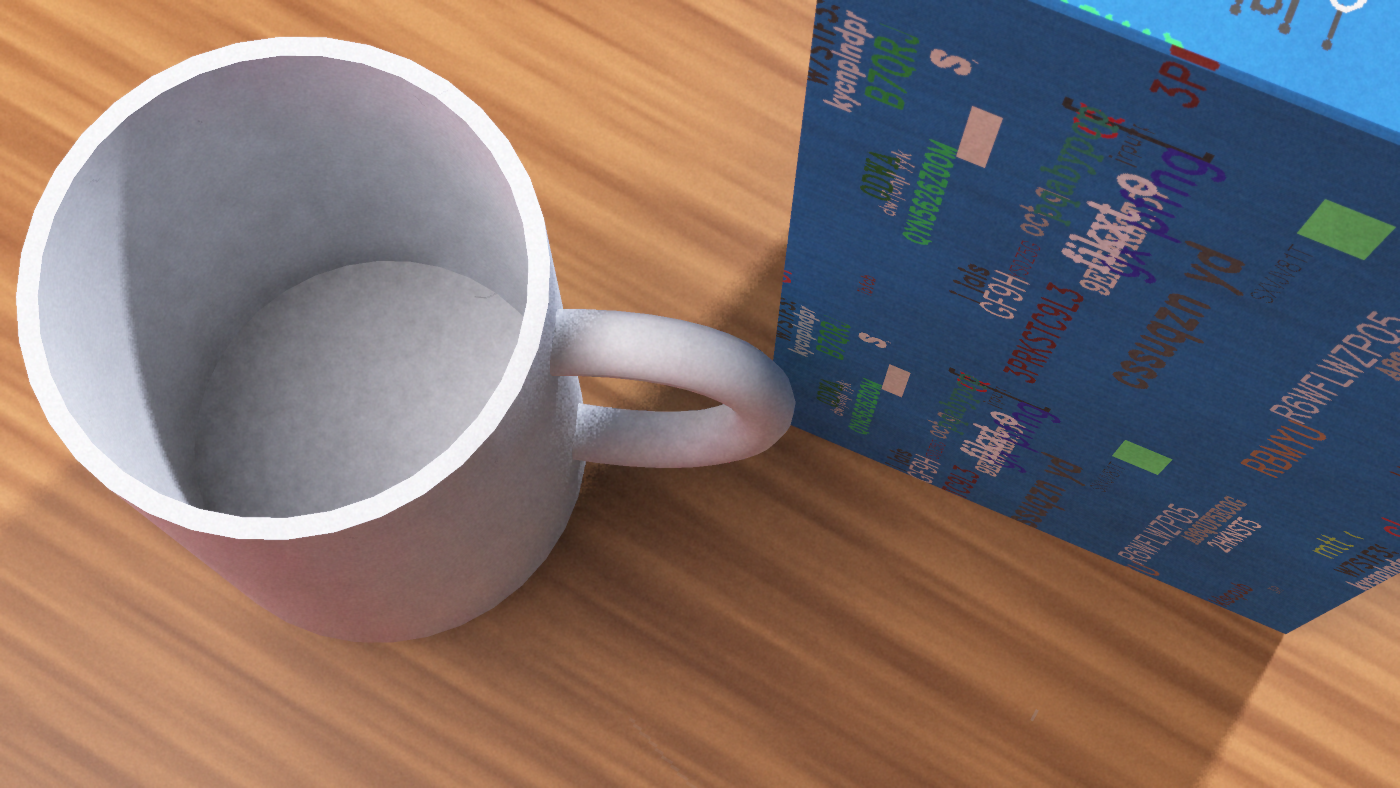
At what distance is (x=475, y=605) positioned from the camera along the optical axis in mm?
342

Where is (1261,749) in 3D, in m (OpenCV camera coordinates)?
(0.100, 0.063, 0.344)

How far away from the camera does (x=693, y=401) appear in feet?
1.19

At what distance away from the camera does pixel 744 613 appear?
13.81 inches

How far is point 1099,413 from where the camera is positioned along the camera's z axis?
283mm

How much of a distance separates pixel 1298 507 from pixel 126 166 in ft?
0.59

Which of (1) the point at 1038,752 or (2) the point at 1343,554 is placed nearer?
(2) the point at 1343,554

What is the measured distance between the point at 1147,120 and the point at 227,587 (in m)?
0.21

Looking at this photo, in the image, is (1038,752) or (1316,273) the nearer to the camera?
(1316,273)

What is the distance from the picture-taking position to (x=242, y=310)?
1.170 ft

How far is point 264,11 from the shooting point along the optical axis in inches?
15.13

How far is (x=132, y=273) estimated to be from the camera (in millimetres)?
308

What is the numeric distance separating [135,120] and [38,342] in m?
0.04

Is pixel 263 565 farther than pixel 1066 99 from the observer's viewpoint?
Yes

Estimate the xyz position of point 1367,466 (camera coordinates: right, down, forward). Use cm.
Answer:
(8.9, 1.0, 25.8)

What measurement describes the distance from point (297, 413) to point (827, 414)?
9.8 cm

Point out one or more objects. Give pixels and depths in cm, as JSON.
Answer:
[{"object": "mug", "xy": [344, 339], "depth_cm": 36.1}]

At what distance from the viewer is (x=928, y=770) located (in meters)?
0.34
